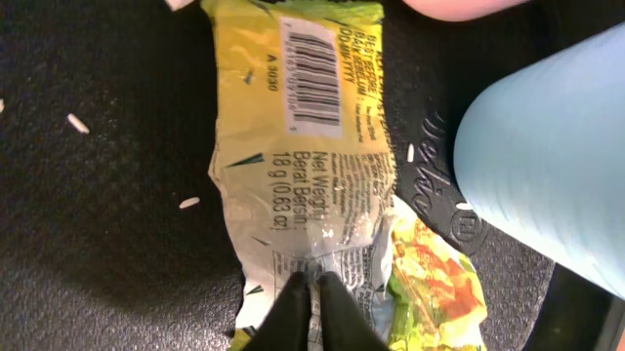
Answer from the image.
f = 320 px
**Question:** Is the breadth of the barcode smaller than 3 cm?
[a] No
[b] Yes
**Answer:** b

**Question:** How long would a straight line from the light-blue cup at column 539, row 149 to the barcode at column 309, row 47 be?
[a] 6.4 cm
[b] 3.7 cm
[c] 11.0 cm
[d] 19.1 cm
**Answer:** a

